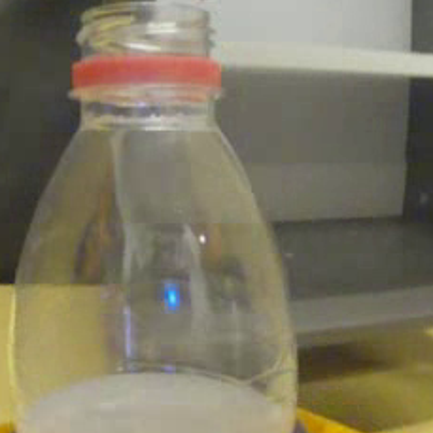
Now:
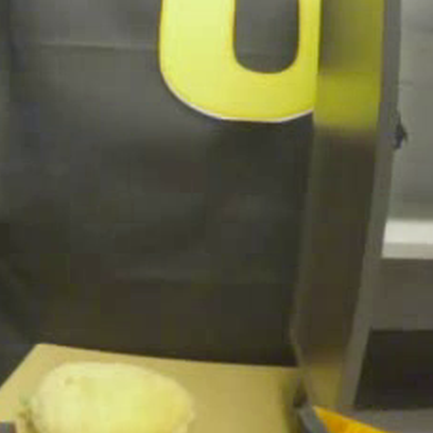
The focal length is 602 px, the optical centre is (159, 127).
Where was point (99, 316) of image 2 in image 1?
out of view
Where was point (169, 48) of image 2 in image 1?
out of view
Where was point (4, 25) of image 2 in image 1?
out of view
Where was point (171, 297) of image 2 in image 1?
out of view
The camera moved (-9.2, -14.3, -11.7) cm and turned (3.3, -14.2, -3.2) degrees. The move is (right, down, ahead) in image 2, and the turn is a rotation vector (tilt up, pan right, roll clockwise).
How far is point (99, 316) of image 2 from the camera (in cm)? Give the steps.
In image 1: out of view, so can't triangulate
Depth by eye ≈ 91.2 cm
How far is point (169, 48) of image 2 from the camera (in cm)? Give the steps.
In image 1: out of view, so can't triangulate
Depth by eye ≈ 89.2 cm
